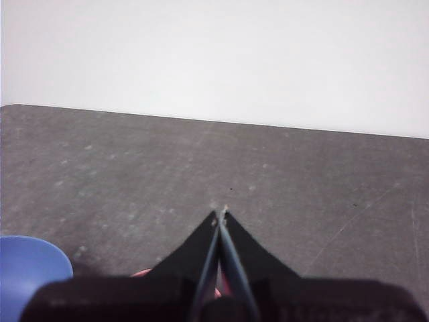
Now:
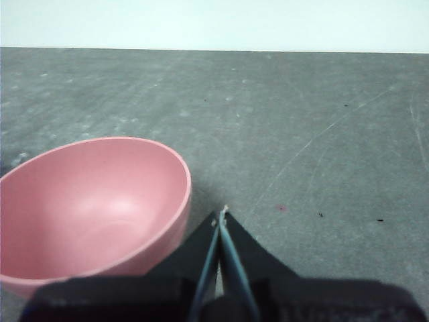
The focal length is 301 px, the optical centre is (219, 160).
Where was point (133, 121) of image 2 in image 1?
[170, 211]
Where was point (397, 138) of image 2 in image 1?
[398, 249]
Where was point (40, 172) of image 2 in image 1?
hidden
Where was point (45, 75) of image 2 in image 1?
[90, 148]
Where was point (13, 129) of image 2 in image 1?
[70, 216]
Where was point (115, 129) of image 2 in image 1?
[156, 221]
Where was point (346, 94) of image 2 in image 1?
[356, 190]
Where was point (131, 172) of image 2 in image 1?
hidden
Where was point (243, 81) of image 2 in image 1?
[264, 166]
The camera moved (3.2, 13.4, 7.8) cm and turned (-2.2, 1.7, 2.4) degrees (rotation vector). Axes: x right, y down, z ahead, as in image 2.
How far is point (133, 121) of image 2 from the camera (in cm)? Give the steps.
Match in image 1: (170, 211)
Lens distortion: small
Without the rotation = (170, 211) rotated by (2.2, -1.7, -2.4) degrees = (163, 202)
Parallax in y = 202 − 121 = 81 px
Pixels from centre = 202 − 160 = 42 px
Depth = (focal length × move down − pixels from centre × move ahead) / parallax = (301 × 13.4 − 42 × 7.8) / 81 = (4033.4 − 327.6) / 81 = 3705.8 / 81 = 45.8 cm
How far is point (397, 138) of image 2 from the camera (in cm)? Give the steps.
Match in image 1: (398, 249)
Lens distortion: small
Without the rotation = (398, 249) rotated by (2.2, -1.7, -2.4) degrees = (388, 228)
Parallax in y = 228 − 138 = 90 px
Pixels from centre = 228 − 160 = 68 px
Depth = (focal length × move down − pixels from centre × move ahead) / parallax = (301 × 13.4 − 68 × 7.8) / 90 = (4033.4 − 530.4) / 90 = 3503 / 90 = 38.9 cm
